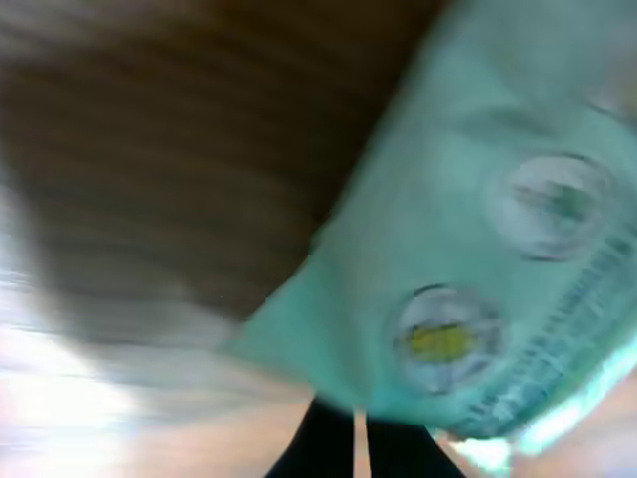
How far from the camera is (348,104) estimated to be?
6.6cm

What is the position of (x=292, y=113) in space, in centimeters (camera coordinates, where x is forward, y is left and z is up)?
(6.5, 0.4, 1.9)

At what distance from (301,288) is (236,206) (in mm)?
18

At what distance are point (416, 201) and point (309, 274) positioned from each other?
0.86 inches

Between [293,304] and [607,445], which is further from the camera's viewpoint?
[607,445]

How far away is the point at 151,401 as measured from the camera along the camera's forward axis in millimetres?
93

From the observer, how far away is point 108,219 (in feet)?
0.222

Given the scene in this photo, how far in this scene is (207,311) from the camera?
83 millimetres

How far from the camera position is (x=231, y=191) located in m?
0.070

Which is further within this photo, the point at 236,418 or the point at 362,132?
the point at 236,418

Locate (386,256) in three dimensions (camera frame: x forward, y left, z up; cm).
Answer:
(7.0, -1.1, -0.3)

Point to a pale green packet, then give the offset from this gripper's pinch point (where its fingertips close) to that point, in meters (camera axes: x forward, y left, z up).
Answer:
[550, 252], offset (-0.025, -0.033, 0.032)

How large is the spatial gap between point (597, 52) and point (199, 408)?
0.101m

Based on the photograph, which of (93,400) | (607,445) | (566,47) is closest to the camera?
(566,47)

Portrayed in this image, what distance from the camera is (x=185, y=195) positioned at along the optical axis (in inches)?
2.69

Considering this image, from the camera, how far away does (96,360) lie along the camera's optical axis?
83 millimetres

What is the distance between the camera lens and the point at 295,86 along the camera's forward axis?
0.062m

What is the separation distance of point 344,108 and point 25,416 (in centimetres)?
8.4
